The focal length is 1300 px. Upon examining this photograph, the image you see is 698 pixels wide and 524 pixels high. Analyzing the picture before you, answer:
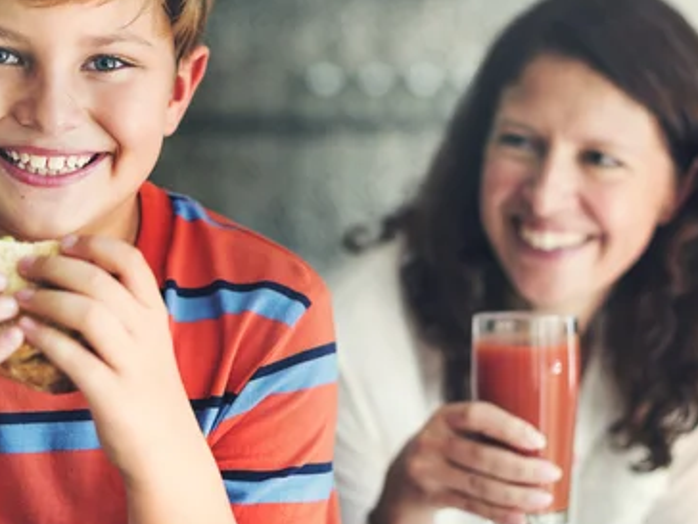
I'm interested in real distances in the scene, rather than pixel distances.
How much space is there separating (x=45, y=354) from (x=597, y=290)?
70 centimetres

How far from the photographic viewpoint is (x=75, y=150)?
0.70m

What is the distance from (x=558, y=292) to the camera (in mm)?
1164

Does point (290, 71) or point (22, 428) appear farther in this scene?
point (290, 71)

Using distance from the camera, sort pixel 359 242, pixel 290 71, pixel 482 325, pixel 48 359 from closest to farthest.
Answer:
pixel 48 359 → pixel 482 325 → pixel 359 242 → pixel 290 71

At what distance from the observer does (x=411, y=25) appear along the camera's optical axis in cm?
232

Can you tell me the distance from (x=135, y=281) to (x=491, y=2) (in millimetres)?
1765

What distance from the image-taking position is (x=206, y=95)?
229 centimetres

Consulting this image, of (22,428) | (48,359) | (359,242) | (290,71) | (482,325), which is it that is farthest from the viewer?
(290,71)

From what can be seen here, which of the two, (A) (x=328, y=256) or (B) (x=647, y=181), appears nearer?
(B) (x=647, y=181)

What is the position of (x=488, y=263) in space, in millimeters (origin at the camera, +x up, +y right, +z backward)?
(-2, 130, -1237)

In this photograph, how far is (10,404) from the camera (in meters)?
0.77

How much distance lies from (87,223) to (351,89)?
1601 mm

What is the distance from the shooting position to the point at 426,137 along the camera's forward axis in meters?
2.32

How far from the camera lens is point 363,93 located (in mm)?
2316

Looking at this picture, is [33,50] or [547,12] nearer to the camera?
[33,50]

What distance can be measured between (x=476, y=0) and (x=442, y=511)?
140 centimetres

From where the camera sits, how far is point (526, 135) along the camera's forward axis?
1163mm

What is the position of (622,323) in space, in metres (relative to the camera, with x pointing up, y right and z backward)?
(-0.06, 0.25, -1.23)

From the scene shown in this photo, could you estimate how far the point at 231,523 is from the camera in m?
0.71

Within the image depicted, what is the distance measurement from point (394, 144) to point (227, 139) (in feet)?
0.98

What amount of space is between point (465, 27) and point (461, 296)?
3.93 ft

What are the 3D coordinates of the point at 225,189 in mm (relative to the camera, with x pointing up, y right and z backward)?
(129, -219, -2300)
